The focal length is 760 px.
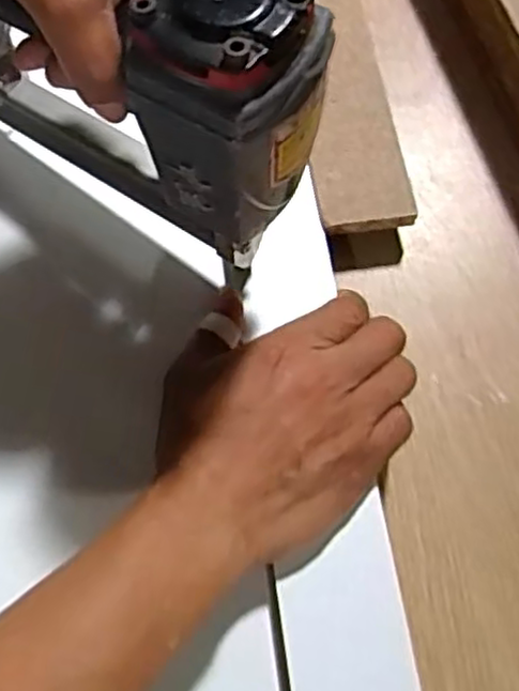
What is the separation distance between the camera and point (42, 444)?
37.2 centimetres

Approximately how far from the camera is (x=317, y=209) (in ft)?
1.285

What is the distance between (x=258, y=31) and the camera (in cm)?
22.0

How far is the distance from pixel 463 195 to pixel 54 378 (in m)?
0.247

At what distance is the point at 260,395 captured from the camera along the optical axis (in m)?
0.334

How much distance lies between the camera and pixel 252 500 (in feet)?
1.056

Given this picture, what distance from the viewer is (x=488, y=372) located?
1.296 ft

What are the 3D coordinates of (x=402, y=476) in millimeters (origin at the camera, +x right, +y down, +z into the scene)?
(67, 58, 378)

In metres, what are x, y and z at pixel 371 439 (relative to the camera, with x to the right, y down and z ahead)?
(0.047, 0.037, 0.340)

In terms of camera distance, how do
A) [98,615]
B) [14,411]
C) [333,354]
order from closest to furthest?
[98,615], [333,354], [14,411]

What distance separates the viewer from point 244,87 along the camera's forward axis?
0.221 metres

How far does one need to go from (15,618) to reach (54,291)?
178mm

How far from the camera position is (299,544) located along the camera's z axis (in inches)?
13.27

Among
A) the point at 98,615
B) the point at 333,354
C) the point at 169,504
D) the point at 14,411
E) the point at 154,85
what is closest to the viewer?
the point at 154,85

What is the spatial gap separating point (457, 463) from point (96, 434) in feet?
0.566

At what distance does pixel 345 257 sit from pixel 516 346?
97mm

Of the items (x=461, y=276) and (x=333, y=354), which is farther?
(x=461, y=276)

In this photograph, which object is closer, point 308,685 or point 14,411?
point 308,685

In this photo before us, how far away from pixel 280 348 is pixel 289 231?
0.075 metres

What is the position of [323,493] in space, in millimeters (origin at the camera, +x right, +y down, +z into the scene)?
(26, 59, 334)

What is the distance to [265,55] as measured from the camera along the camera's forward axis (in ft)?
0.720

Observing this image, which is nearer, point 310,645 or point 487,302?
point 310,645

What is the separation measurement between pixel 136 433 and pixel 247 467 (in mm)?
72
